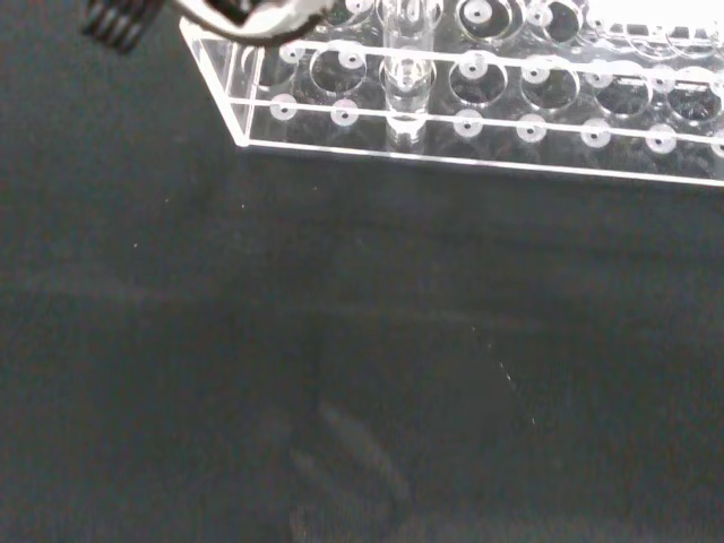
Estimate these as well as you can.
hey which is further back, the point at (196, 44) or the point at (646, 302)

The point at (646, 302).

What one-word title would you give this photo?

Rack

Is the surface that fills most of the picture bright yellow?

No, it's dark, nearly black.

What's the distance from my viewpoint to the rack at (475, 113) (m)? No need to be exact.

~0.26 metres.

How far from the camera would you say the point at (543, 92) is (m)? No need to be exact.

~0.26 metres.

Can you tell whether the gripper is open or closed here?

No, too little of the gripper is in view to tell whether it is open or closed.

Depth to the point at (144, 337), please. In m, please. No need to be exact.

~0.25 metres.

